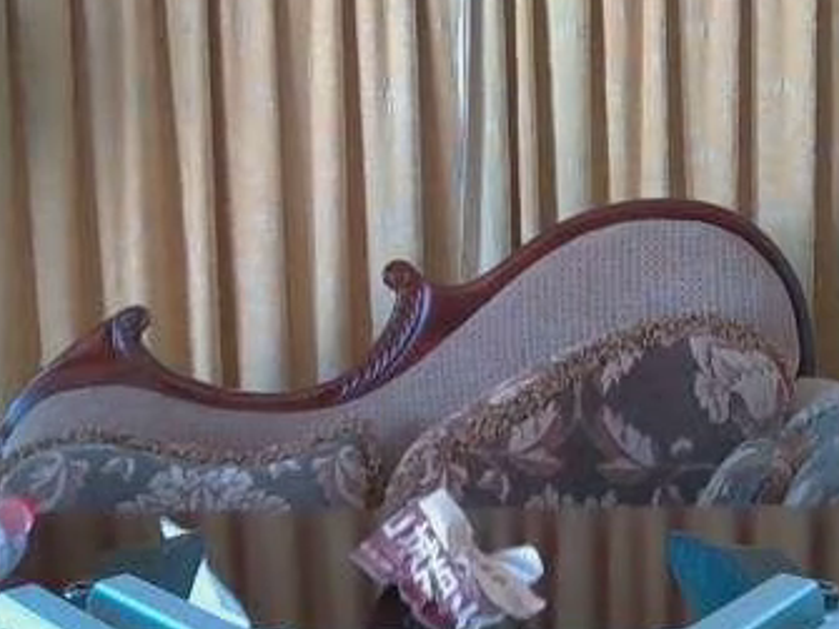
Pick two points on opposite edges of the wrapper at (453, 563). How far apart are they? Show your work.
Physical size: about 9.6 cm
Edge pixels: (396, 511), (514, 619)
Apparent size = sqrt((514 - 396)^2 + (619 - 511)^2) = 160 px
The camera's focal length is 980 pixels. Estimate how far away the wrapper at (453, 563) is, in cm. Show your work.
Depth = focal length * physical size / apparent size = 980 * 9.6 / 160 = 58.8 cm
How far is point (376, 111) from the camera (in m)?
2.479
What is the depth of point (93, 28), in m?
2.524
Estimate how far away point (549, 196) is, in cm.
252.7
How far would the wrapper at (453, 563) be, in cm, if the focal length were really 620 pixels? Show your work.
Depth = focal length * physical size / apparent size = 620 * 9.6 / 160 = 37.2 cm
